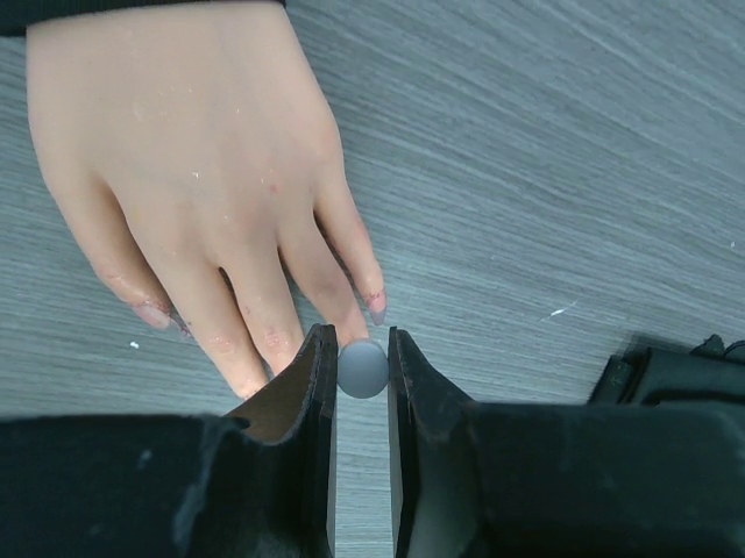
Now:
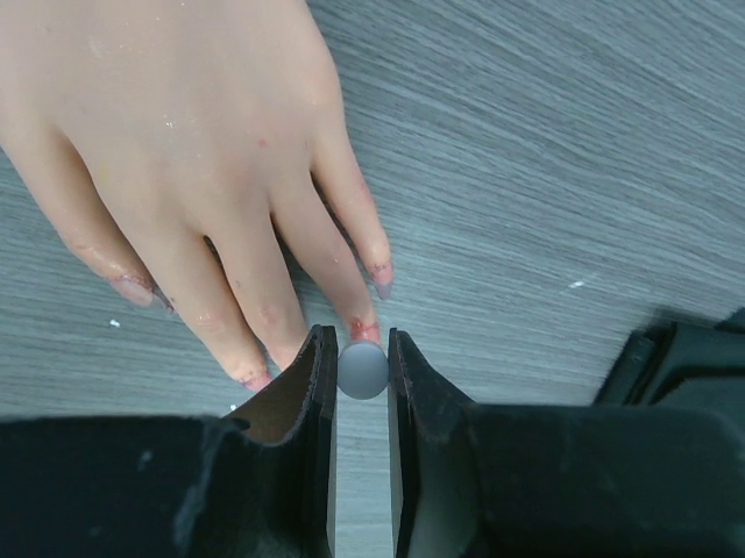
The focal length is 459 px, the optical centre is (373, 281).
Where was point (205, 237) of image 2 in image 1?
[220, 269]
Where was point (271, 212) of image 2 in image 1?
[279, 247]
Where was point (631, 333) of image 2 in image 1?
[610, 357]
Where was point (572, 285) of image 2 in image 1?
[553, 313]
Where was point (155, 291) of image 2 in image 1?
[172, 315]
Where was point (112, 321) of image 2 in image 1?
[132, 343]
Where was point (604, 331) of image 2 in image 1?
[584, 356]
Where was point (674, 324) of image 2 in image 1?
[650, 350]
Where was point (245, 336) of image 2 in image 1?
[252, 357]
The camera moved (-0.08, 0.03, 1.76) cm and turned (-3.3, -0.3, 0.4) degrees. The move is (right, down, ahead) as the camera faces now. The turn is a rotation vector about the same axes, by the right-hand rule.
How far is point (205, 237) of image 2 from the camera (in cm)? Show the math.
Same point in image 1: (220, 269)
Lens distortion: small
Corrected for the turn = (220, 269) rotated by (3.3, 0.3, -0.4) degrees = (222, 244)
Parallax in x = 222 − 205 = 17 px
Pixels from centre = 222 − 373 = -151 px
Depth = (focal length × move right − pixels from centre × move ahead) ÷ parallax = (459 × (-0.08) − (-151) × 1.76) ÷ 17 = (-36.72 − (-265.76)) ÷ 17 = 229.04 ÷ 17 = 13.5 cm
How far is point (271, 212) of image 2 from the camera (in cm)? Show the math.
Same point in image 1: (279, 247)
Lens distortion: small
Corrected for the turn = (279, 247) rotated by (3.3, 0.3, -0.4) degrees = (281, 221)
Parallax in x = 281 − 271 = 10 px
Pixels from centre = 281 − 373 = -92 px
Depth = (focal length × move right − pixels from centre × move ahead) ÷ parallax = (459 × (-0.08) − (-92) × 1.76) ÷ 10 = (-36.72 − (-161.92)) ÷ 10 = 125.2 ÷ 10 = 12.5 cm
